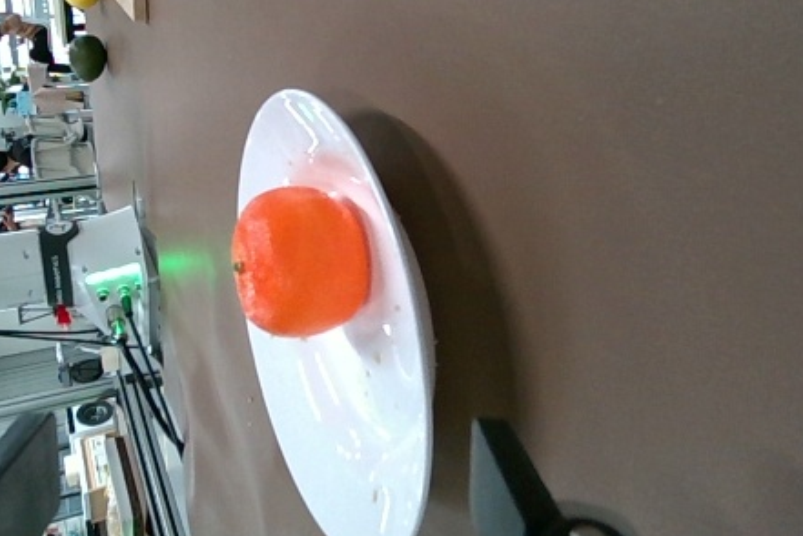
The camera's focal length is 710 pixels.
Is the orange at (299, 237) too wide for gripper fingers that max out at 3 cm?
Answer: Yep.
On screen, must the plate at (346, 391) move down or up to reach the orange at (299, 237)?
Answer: Up.
